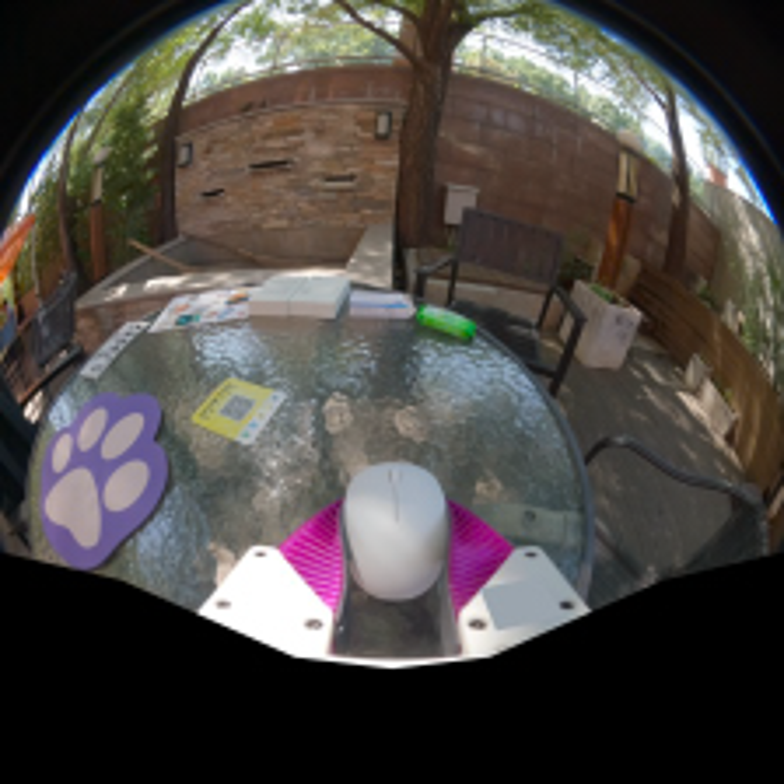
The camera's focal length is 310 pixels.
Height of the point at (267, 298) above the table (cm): 2.7
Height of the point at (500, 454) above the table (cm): 0.0
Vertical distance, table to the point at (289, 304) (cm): 1.9
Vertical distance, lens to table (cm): 22.3
